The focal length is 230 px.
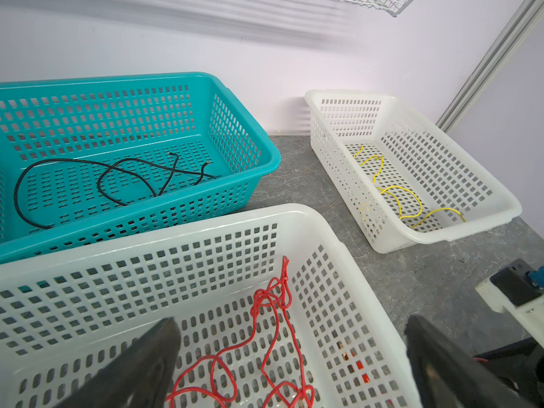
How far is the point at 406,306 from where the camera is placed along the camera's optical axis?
0.319 m

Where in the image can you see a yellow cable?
(401, 189)

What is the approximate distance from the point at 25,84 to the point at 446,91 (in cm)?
87.7

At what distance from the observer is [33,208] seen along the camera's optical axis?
32.9cm

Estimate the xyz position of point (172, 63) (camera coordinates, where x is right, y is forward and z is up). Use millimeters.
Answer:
(-176, 421, 235)

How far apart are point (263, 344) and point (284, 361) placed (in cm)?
2.9

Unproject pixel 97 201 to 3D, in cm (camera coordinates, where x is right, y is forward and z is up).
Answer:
(-25.0, 34.9, 0.4)

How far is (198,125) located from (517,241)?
2.253 ft

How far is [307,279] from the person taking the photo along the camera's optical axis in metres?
0.273

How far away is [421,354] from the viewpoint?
0.244 feet

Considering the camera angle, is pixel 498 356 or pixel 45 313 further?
pixel 498 356

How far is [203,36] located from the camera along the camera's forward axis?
40.2 centimetres

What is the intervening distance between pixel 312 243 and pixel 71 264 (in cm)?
21.6

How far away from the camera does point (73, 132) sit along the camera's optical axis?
371mm

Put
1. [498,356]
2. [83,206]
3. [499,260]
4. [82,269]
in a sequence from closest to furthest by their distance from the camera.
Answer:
[82,269] → [498,356] → [83,206] → [499,260]

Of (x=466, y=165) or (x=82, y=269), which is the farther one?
(x=466, y=165)

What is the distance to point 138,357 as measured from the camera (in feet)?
0.224

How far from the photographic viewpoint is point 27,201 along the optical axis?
33.4 cm
